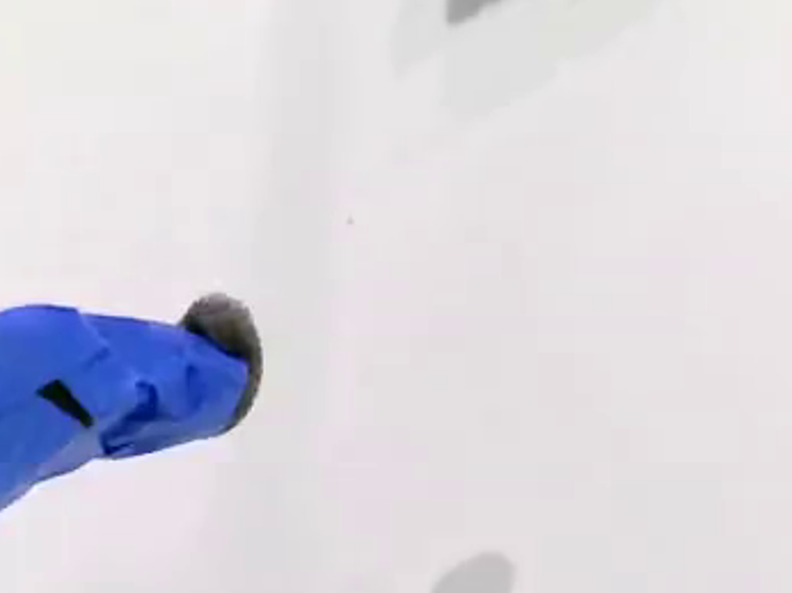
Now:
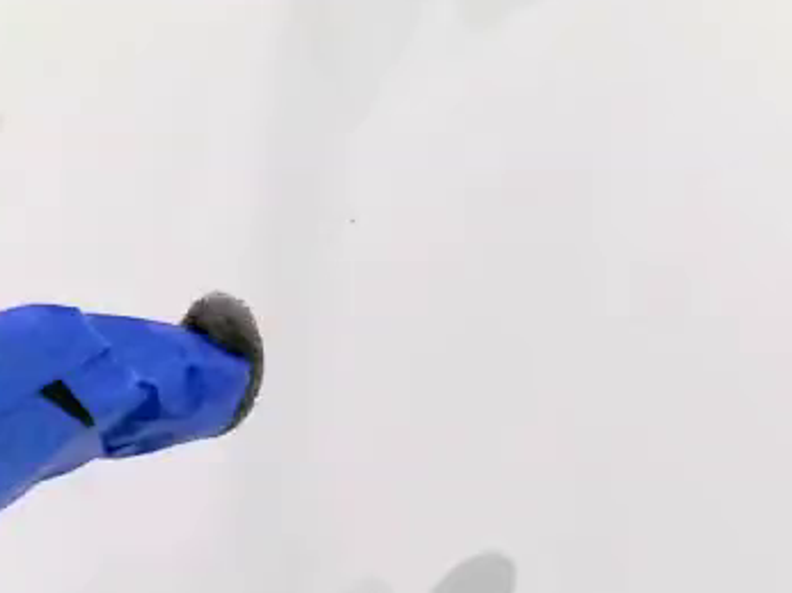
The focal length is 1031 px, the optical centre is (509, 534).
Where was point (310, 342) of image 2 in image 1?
[307, 340]
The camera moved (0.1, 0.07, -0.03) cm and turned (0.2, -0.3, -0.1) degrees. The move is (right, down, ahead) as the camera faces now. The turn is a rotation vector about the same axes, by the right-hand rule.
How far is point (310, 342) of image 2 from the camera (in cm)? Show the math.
In image 1: (307, 340)
Lens distortion: small
With the camera's turn undone = (307, 340) rotated by (-0.2, 0.3, 0.1) degrees = (313, 344)
Parallax in x = 313 - 310 = 3 px, too small to triangulate
Estimated depth ≈ 23.4 cm
